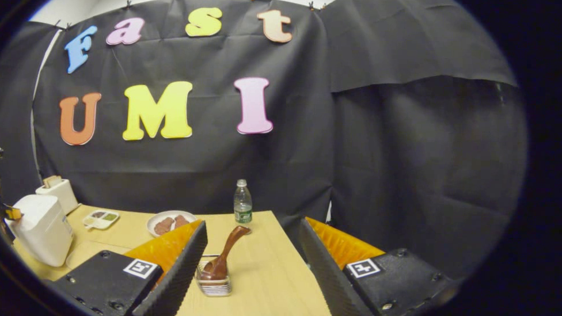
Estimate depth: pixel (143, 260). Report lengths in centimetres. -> around 6.4cm
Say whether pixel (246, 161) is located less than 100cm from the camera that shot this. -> yep
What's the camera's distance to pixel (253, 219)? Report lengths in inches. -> around 27.5in
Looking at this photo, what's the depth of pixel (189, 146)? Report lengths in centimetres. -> around 74.6cm
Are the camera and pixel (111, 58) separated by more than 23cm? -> yep
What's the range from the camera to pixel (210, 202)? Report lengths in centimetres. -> around 81.0cm
